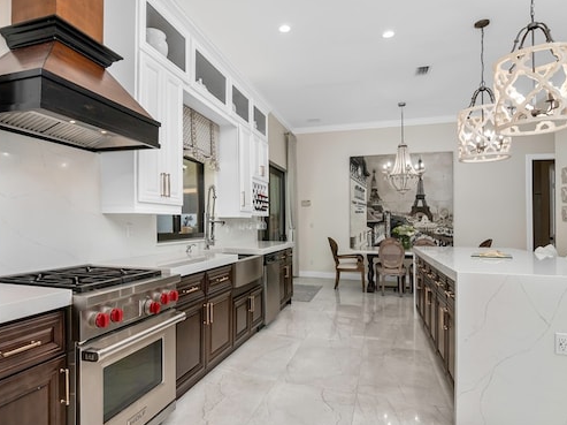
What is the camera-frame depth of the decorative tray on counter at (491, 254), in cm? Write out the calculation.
Edges: (471, 254), (512, 256)
Physical span across the view: about 34.0 cm
Apparent span = sqrt((512 - 471)^2 + (256 - 254)^2) = 41 px
Focal length: about 370 px
Depth = focal length * physical span / apparent span = 370 * 34.0 / 41 = 306.8 cm
